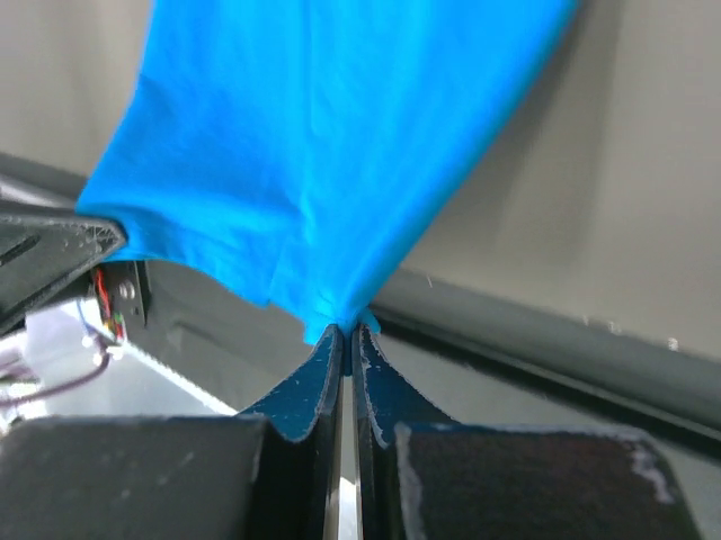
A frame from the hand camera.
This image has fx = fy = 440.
What's the 3D distance the spot at pixel (658, 72) to the spot at pixel (152, 129)?
Answer: 22.9 centimetres
depth of the spot at pixel (157, 25) relative to the spot at pixel (715, 268), how much more
Answer: 9.3 centimetres
Who is nearer to the camera, the spot at pixel (152, 129) or the spot at pixel (460, 110)?
Answer: the spot at pixel (460, 110)
